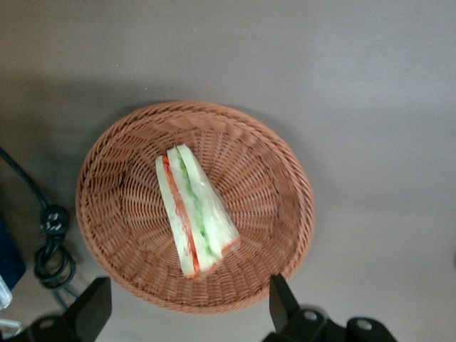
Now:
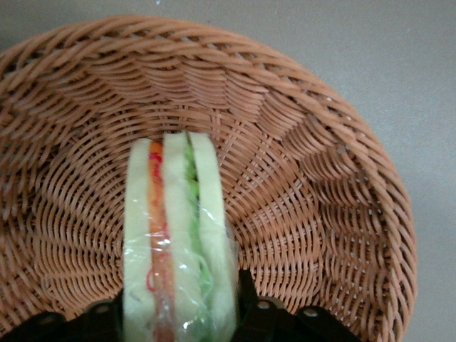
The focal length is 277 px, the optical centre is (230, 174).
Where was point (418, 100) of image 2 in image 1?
[290, 89]
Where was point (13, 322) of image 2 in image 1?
[134, 262]
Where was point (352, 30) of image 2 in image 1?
[241, 68]
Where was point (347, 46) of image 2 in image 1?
[242, 76]
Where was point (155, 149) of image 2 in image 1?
[165, 159]
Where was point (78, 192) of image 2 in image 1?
[140, 193]
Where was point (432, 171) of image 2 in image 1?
[314, 121]
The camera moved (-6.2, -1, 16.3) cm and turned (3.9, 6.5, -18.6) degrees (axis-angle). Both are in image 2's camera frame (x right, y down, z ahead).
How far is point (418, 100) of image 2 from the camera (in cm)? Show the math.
Match in image 1: (290, 89)
Lens distortion: small
Corrected for the turn = (290, 89) rotated by (-3.9, -6.5, 18.6) degrees = (278, 128)
Parallax in x = 278 − 418 = -140 px
Pixels from centre = 278 − 230 = 48 px
Depth = (focal length × move right − pixels from centre × move ahead) / parallax = (277 × (-6.2) − 48 × 16.3) / (-140) = (-1717.4 − 782.4) / (-140) = -2499.8 / (-140) = 17.9 cm
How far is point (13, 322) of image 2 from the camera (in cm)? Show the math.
Match in image 1: (134, 262)
Lens distortion: small
Corrected for the turn = (134, 262) rotated by (-3.9, -6.5, 18.6) degrees = (67, 245)
Parallax in y = 245 − 322 = -77 px
Pixels from centre = 245 − 174 = 71 px
Depth = (focal length × move down − pixels from centre × move ahead) / parallax = (277 × (-1) − 71 × 16.3) / (-77) = (-277 − 1157.3) / (-77) = -1434.3 / (-77) = 18.6 cm
